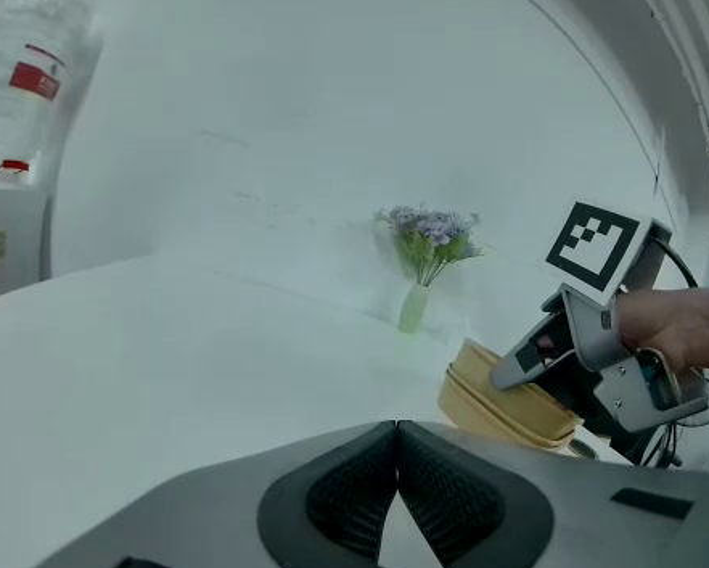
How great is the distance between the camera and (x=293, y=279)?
61.4 cm

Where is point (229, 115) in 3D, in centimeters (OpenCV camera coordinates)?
(-31.0, -40.5, 50.9)

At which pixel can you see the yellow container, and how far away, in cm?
[495,404], 21.2 cm

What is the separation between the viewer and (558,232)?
5.62 inches

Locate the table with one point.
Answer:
(121, 361)

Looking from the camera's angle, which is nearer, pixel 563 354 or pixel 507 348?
pixel 563 354

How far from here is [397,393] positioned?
30.6 cm

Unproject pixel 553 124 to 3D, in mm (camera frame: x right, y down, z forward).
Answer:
(725, -633, 656)

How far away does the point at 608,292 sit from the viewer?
10.3 centimetres

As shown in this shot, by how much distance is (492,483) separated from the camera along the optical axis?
4.8 centimetres

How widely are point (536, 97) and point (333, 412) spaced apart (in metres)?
1.129

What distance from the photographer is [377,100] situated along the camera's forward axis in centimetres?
55.9

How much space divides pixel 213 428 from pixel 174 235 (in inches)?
21.76

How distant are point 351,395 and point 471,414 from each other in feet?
0.481

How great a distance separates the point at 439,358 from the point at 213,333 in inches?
17.17

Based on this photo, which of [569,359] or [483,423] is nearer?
[569,359]

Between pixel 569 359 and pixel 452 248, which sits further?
pixel 452 248

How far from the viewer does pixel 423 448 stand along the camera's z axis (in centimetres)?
7.7

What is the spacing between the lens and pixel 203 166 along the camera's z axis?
0.524 meters
